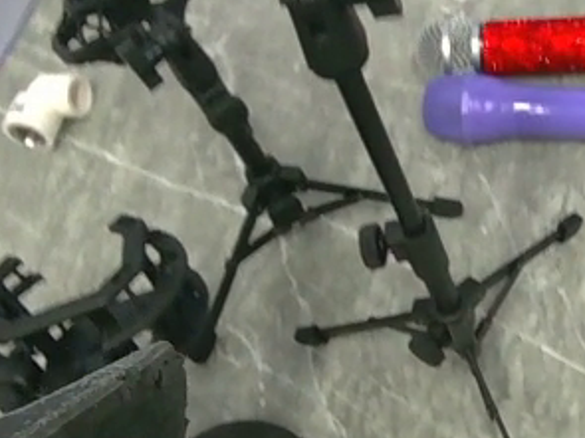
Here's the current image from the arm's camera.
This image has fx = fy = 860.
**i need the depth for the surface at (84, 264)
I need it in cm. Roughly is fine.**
66 cm

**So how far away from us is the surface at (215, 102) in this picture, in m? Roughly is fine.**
0.48 m

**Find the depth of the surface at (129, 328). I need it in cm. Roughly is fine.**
38 cm

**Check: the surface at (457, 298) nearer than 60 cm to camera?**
yes

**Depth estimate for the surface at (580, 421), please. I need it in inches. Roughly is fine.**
18 in

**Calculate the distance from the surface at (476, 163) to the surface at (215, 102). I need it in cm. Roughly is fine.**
20 cm

